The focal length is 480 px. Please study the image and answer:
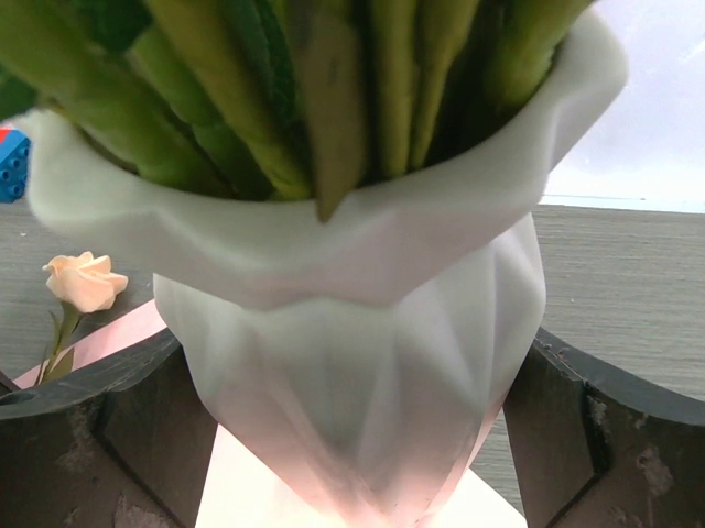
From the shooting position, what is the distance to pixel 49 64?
0.156ft

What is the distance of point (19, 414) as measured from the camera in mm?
66

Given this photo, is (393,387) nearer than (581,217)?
Yes

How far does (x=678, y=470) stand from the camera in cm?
5.9

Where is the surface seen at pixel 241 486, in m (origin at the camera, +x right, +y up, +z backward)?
(-0.058, -0.117, -0.251)

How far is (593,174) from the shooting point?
15.56 inches

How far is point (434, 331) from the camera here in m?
0.08

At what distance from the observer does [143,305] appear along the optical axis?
1.099 ft

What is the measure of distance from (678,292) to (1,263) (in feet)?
1.63

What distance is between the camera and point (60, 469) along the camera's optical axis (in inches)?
2.67

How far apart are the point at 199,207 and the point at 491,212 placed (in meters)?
0.04

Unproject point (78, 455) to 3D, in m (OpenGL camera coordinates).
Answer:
(-0.041, -0.029, -0.072)

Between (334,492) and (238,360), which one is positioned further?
(334,492)

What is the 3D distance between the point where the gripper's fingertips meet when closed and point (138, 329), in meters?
0.23

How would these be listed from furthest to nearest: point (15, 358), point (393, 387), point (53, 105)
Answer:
point (15, 358) > point (393, 387) > point (53, 105)

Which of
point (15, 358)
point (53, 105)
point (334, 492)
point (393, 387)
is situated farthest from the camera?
point (15, 358)

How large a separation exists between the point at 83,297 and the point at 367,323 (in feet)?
0.97

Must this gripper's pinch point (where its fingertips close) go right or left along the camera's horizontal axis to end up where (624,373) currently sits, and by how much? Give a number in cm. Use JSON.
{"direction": "right", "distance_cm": 5.1}

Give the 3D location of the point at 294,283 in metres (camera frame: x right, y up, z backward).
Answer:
(-0.008, -0.003, -0.065)

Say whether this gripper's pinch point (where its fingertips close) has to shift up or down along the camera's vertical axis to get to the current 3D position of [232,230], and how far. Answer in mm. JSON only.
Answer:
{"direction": "up", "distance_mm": 22}

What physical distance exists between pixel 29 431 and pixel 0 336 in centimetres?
32.7

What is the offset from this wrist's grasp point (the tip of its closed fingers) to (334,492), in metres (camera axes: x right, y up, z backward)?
(-0.007, -0.032, 0.047)

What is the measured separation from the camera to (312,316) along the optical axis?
72 millimetres

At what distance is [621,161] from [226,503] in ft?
1.25

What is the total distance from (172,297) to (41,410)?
27 millimetres

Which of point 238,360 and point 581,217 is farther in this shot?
point 581,217

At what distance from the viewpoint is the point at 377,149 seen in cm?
6.1
